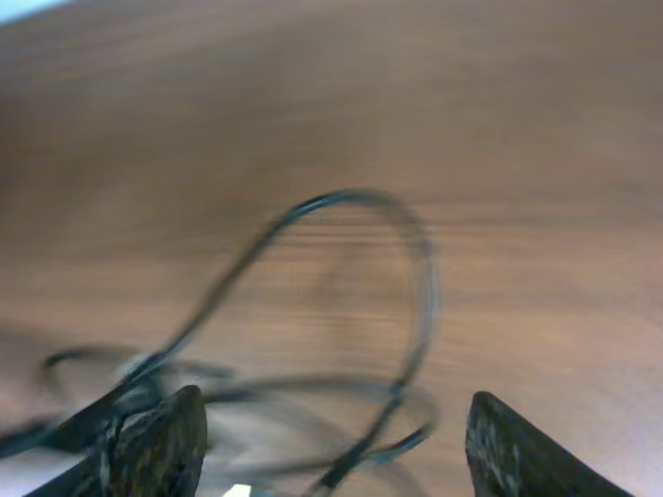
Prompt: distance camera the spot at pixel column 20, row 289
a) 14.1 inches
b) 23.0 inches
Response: b

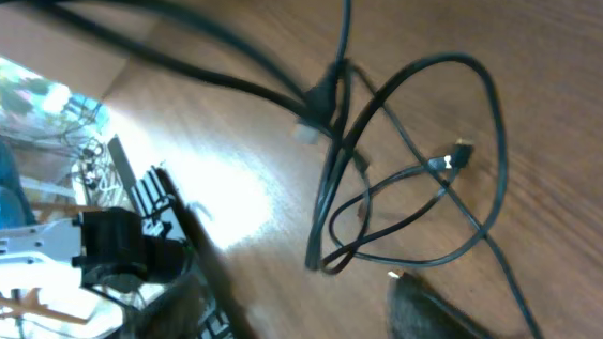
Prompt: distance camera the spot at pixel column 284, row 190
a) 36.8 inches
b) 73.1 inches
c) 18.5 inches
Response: c

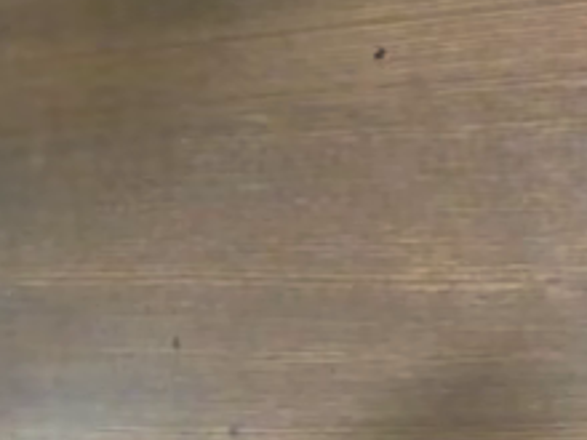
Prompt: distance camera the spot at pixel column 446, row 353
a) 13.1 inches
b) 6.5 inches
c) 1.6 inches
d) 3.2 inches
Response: a

